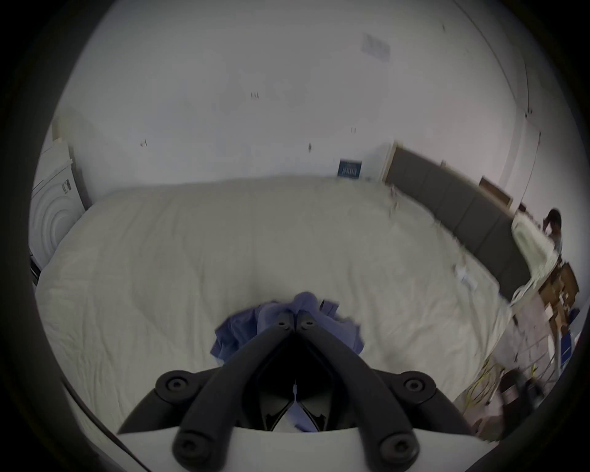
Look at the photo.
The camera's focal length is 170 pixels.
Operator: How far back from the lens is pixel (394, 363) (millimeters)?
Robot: 268 millimeters.
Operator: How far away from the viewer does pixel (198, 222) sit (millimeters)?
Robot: 538 millimeters.
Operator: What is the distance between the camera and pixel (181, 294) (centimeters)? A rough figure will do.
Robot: 33 centimeters.
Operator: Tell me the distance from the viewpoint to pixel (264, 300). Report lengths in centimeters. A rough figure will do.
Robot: 36 centimeters.
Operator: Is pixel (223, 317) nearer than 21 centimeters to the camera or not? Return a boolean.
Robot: False
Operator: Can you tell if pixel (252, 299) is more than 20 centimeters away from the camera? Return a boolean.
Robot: True
